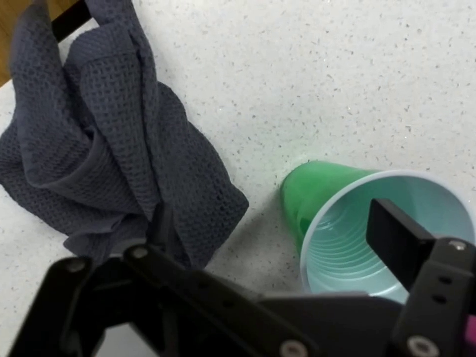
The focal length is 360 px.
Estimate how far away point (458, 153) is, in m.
0.296
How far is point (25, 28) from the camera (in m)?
0.223
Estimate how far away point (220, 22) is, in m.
0.267
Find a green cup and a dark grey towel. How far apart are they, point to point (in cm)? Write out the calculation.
Green cup: at (328, 186), depth ≈ 19.6 cm
Dark grey towel: at (115, 124), depth ≈ 20.4 cm
Difference in the image plane ≈ 12.2 cm
Depth difference = 20.4 − 19.6 = 0.8 cm
Total distance = √(difference in the image plane² + depth difference²) = √(12.2² + 0.8²) = 12.2 cm
